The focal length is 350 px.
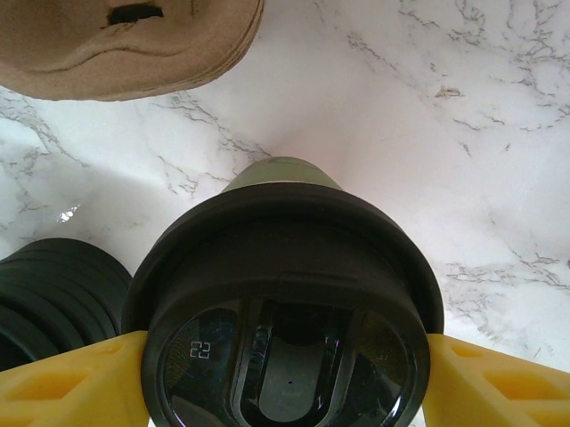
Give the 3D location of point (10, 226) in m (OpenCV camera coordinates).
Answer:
(-0.167, 0.006, 0.212)

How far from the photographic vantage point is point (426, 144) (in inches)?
7.82

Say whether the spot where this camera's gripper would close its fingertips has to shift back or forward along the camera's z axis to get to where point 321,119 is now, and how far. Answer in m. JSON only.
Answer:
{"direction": "forward", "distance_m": 0.100}

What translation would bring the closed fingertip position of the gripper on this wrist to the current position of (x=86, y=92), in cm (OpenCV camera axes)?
(-6.3, -7.6, 1.7)

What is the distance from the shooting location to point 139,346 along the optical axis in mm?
82

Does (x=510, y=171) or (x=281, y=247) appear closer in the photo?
(x=281, y=247)

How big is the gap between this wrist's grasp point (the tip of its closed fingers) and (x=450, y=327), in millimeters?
195

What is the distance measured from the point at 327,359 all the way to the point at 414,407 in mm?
26

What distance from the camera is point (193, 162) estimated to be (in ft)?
0.656

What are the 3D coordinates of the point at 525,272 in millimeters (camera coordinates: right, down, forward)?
(159, 37, 229)

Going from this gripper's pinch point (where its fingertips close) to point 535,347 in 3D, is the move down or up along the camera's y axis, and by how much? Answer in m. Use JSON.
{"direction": "down", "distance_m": 0.059}

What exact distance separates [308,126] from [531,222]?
0.152 meters

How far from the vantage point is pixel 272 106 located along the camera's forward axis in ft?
0.623

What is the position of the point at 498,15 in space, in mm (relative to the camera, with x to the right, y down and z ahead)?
(108, -102, 176)

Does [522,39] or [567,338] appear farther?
[567,338]

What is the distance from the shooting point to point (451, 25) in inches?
6.98

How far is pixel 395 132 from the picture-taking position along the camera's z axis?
0.196 m

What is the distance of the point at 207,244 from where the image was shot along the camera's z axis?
84 mm

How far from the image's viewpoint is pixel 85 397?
0.200ft

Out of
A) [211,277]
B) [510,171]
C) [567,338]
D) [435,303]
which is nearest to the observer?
[211,277]

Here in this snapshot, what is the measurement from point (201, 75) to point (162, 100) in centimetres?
8.2

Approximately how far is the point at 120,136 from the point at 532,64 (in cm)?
22.6

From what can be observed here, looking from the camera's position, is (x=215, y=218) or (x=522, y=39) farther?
(x=522, y=39)

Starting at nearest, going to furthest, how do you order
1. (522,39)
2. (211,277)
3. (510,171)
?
(211,277) → (522,39) → (510,171)

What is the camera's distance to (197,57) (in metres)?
0.111

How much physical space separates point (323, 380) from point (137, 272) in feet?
0.172

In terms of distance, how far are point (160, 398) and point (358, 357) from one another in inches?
1.85
